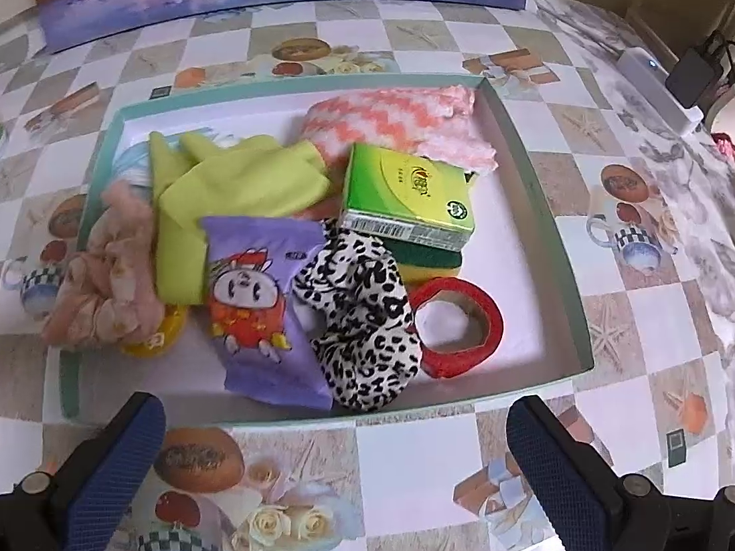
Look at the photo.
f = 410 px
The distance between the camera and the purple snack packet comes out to 175 millimeters.
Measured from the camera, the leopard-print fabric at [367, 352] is 185 millimeters away.
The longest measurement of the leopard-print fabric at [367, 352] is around 97 millimeters.
